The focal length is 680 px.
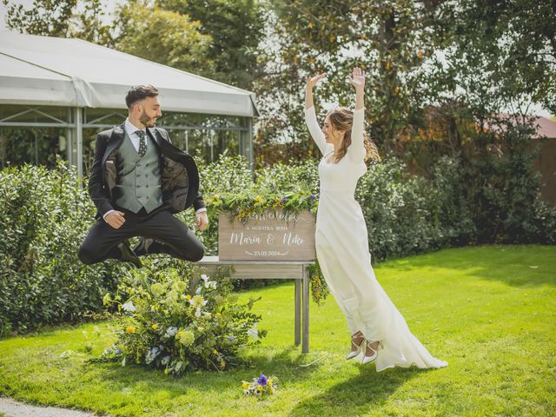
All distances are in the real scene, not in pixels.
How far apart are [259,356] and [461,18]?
11401mm

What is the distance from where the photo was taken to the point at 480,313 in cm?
753

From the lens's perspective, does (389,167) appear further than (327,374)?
Yes

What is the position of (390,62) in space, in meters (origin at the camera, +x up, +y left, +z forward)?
(3.15, -2.42, 14.73)

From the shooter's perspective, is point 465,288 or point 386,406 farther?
point 465,288

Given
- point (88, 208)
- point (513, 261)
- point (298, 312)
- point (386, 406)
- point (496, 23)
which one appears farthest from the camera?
point (496, 23)

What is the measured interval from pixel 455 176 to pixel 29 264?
379 inches

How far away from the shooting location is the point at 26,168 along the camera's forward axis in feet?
24.0

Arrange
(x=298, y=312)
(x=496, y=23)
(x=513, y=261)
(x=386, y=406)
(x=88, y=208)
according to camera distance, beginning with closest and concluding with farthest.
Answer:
(x=386, y=406) < (x=298, y=312) < (x=88, y=208) < (x=513, y=261) < (x=496, y=23)

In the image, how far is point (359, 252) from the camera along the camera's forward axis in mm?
5227

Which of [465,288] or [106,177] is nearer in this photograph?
[106,177]

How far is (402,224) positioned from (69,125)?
6393 mm

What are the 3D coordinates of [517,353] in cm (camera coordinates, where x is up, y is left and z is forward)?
(-121, -200, 571)

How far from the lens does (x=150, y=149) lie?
17.4 feet

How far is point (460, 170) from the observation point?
1448 centimetres

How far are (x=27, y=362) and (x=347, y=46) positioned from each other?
1142 cm

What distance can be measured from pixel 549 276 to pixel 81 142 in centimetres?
717

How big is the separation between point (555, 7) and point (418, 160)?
13.5 feet

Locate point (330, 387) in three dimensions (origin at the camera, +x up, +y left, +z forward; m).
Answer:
(-1.32, -0.39, 5.07)

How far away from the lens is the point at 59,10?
1046 inches

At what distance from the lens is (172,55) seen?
2225cm

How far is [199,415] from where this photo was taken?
446 cm

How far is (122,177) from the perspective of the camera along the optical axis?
17.0 ft
